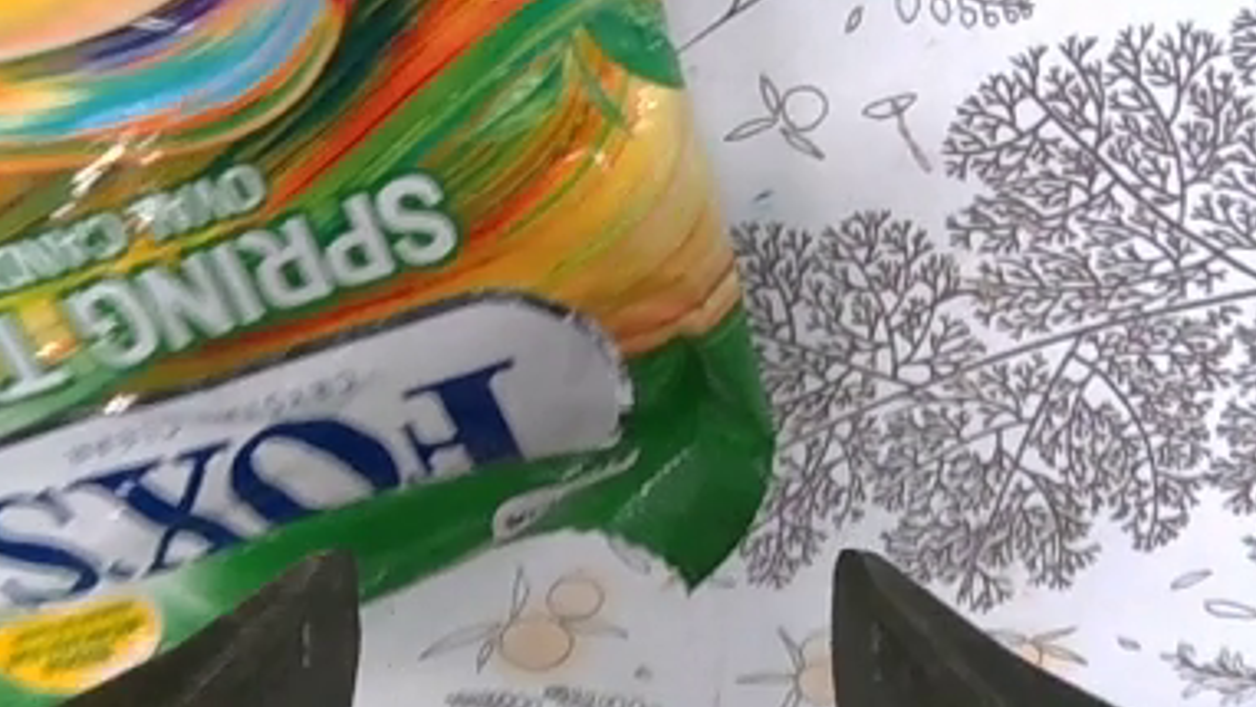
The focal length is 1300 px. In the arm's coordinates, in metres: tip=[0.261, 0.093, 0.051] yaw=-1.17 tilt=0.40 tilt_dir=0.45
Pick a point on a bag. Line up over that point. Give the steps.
Bag: pixel (116, 27)
Where the gripper would land: (597, 481)
Offset right in the image ≈ -0.049 m
Offset up in the image ≈ 0.061 m
Image right, in the arm's axes = (cos(yaw), sin(yaw)) = (cos(-1.17), sin(-1.17)) = (0.390, -0.921)
Image up, in the arm's axes = (-sin(yaw), cos(yaw)) = (0.921, 0.390)
Move = offset right × image right + offset up × image up = -0.049 × (0.390, -0.921) + 0.061 × (0.921, 0.390) = (0.037, 0.069) m
Target = tip + move = (0.261, 0.093) + (0.037, 0.069) = (0.298, 0.162) m
Length of the move = √(0.037² + 0.069²) = 0.078 m
Lined up before moving (within 0.02 m)? 0.078 ≥ 0.02, so no
